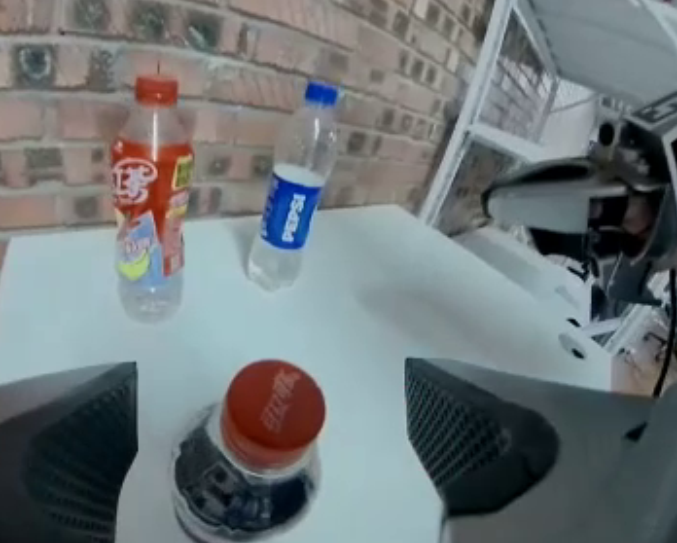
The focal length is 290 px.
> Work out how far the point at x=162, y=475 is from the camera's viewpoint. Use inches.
Roughly 7.1 inches
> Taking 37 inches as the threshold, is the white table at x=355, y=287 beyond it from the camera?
No
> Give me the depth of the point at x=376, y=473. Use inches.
Roughly 9.6 inches
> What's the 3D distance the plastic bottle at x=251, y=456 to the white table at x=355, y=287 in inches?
Roughly 14.7 inches
